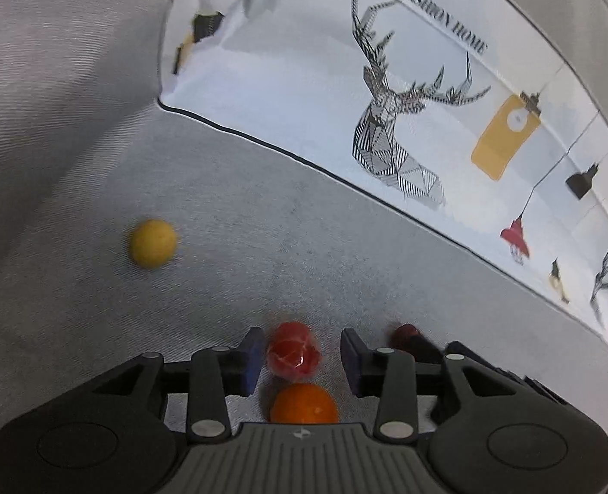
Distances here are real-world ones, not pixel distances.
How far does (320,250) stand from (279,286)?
44 mm

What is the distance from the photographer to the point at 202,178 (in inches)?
8.36

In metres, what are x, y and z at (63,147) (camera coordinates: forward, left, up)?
(0.126, 0.124, 0.053)

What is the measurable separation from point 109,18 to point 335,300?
8.65 inches

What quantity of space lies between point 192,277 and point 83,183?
0.095 metres

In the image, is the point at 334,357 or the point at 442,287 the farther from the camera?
the point at 442,287

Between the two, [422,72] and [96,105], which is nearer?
[96,105]

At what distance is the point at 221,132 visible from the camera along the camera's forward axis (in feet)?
0.777

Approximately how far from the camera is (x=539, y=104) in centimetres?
28.8

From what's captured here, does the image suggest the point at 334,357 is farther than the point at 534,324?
No

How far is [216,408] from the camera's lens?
0.216 feet

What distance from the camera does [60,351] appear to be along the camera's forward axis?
129 mm

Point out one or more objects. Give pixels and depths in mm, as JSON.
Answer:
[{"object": "orange fruit", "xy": [304, 403], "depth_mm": 155}, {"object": "grey seat", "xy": [249, 228], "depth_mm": 213}, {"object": "dark red fruit", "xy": [403, 336], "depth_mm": 218}, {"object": "white cushion", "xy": [400, 99], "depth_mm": 310}, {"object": "glossy red fruit", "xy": [292, 354], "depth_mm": 163}, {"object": "yellow round fruit", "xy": [152, 243], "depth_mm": 160}]

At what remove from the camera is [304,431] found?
0.059 metres

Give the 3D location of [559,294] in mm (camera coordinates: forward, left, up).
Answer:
(390, -410, -72)

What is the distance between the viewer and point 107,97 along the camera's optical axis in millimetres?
143

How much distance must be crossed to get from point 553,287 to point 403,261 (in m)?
0.338

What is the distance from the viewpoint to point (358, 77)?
296 millimetres
